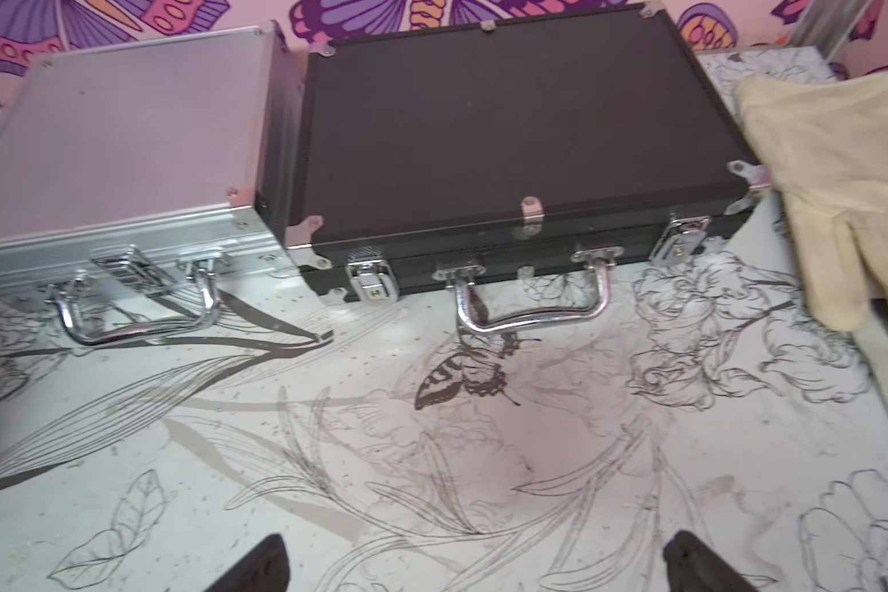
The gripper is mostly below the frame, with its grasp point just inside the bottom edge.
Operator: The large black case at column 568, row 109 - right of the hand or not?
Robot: yes
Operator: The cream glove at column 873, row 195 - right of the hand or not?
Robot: yes
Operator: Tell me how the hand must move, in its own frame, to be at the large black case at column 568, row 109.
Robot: right by 6.3 cm, up by 10.0 cm and forward by 24.9 cm
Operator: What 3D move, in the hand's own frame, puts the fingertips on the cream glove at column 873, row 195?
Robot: right by 28.4 cm, up by 4.9 cm and forward by 23.0 cm
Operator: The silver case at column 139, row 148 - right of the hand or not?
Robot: no
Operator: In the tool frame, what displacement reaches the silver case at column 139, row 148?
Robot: left by 24.6 cm, up by 7.7 cm and forward by 24.2 cm
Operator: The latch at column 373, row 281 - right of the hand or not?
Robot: no
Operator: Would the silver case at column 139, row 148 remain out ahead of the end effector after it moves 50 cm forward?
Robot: no
